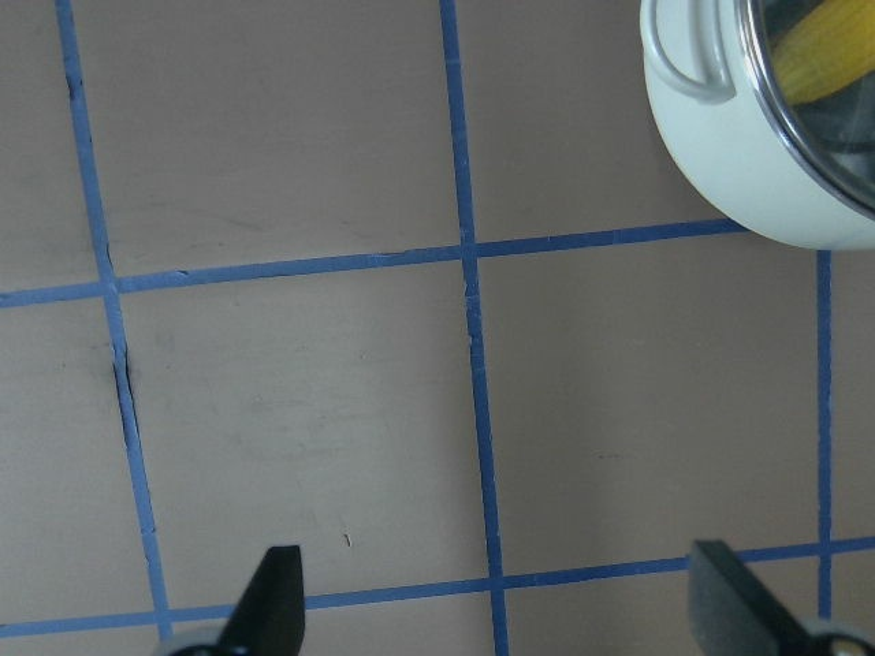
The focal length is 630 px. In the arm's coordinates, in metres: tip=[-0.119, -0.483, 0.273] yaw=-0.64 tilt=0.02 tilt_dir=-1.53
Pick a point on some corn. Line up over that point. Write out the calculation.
Corn: at (827, 51)
Going straight down, the gripper lands at: (453, 364)
Gap right in the image ≈ 0.194 m
Gap up in the image ≈ 0.181 m
Image right, in the arm's axes = (cos(yaw), sin(yaw)) = (cos(-0.64), sin(-0.64)) = (0.802, -0.597)
Image up, in the arm's axes = (-sin(yaw), cos(yaw)) = (0.597, 0.802)
Move = gap right × image right + gap up × image up = 0.194 × (0.802, -0.597) + 0.181 × (0.597, 0.802) = (0.264, 0.029) m
New position = tip + move = (-0.119, -0.483) + (0.264, 0.029) = (0.145, -0.454) m
Length of the move = √(0.264² + 0.029²) = 0.266 m
Lined up to begin with (within 0.02 m)? 0.266 ≥ 0.02, so no
